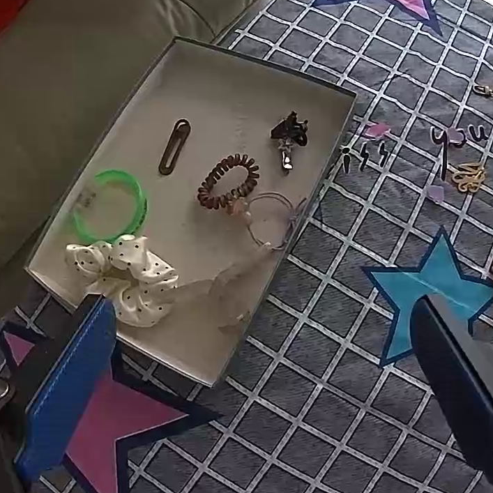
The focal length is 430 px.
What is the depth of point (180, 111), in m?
0.44
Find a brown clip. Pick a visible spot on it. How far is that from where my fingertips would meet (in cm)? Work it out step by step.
Where the fingertips would meet: pixel (264, 305), depth ≈ 12.9 cm
Brown clip: pixel (173, 146), depth ≈ 42.6 cm
Forward = object depth - fingertip depth = 42.6 - 12.9 = 29.7 cm
Right of the fingertips ≈ -8.9 cm
Down from the fingertips ≈ -7.8 cm
Distance = sqrt(forward^2 + right^2 + down^2) = sqrt(29.7^2 + (-8.9)^2 + (-7.8)^2) = 32.0 cm
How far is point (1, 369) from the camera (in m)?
0.35
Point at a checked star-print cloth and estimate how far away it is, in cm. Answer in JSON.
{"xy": [343, 409], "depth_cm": 32.1}
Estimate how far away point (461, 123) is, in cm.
41.8
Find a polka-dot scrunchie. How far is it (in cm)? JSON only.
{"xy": [127, 270], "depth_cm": 35.7}
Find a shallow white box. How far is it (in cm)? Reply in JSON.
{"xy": [245, 64], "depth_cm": 43.5}
